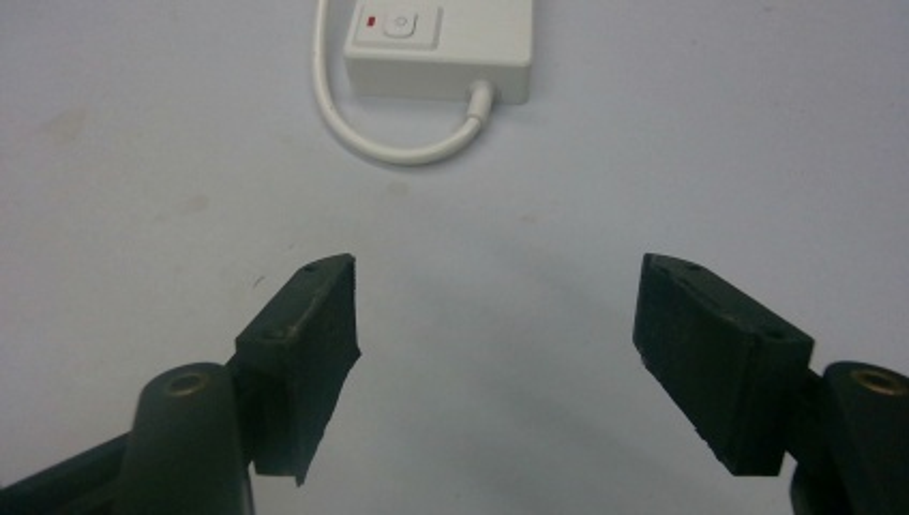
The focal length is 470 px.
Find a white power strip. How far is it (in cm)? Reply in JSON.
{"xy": [427, 46], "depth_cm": 20.6}
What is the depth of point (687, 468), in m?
0.16
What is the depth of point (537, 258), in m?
0.19
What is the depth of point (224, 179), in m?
0.21
